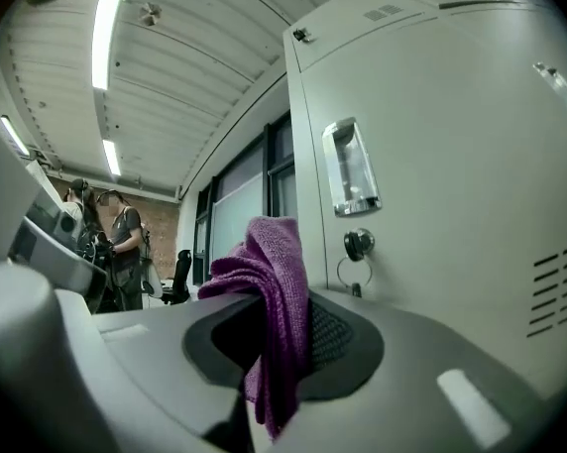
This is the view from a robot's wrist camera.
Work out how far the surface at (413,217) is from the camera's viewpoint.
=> Around 0.09 m.
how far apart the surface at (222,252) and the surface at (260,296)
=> Around 2.36 m, point to point.
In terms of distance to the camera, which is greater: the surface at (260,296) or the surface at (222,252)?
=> That would be the surface at (222,252).
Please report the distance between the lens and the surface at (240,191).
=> 2.03 m.
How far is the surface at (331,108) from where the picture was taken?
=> 0.15 m, roughly.
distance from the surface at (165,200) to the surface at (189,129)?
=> approx 2.68 m
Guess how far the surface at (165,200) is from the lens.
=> Roughly 3.57 m from the viewpoint.
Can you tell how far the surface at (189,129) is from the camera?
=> 1.83 m or so.
